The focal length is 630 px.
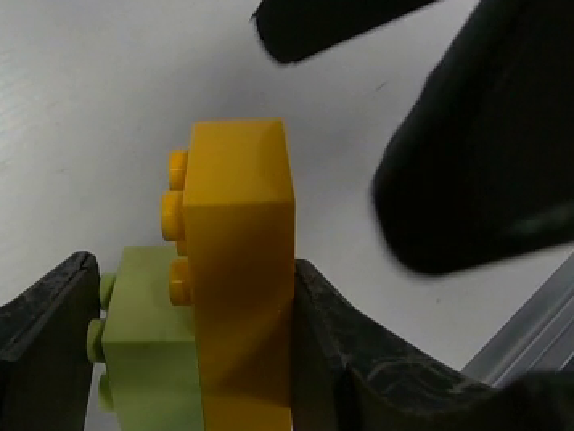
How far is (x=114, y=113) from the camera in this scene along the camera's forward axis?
257 mm

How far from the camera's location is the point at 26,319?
98 millimetres

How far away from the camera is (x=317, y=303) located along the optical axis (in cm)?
11.2

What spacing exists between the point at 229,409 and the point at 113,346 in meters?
0.029

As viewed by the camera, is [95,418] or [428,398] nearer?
[428,398]

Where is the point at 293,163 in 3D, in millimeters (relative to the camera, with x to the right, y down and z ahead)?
(3, -25, 305)

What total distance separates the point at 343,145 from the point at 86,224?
138 millimetres

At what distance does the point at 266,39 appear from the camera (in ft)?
0.439

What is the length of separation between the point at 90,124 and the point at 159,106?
3.2cm

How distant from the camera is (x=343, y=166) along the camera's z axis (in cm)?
32.2

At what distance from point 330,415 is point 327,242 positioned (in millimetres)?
229

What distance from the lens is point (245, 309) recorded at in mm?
119

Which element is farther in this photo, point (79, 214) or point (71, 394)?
point (79, 214)

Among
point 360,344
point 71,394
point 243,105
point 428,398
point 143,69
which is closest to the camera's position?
point 428,398

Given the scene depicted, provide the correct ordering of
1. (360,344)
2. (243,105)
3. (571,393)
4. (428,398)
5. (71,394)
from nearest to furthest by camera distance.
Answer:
(571,393)
(428,398)
(360,344)
(71,394)
(243,105)

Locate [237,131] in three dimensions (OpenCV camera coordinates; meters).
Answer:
(-0.010, -0.017, 0.128)

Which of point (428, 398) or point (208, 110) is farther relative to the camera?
point (208, 110)

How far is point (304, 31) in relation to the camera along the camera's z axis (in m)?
0.134

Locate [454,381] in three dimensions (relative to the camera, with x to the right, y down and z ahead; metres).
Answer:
(0.020, 0.020, 0.080)

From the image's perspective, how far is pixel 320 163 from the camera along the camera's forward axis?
1.032 feet

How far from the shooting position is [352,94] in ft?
1.080

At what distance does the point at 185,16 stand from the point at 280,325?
0.643ft

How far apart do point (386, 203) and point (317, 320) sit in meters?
0.046
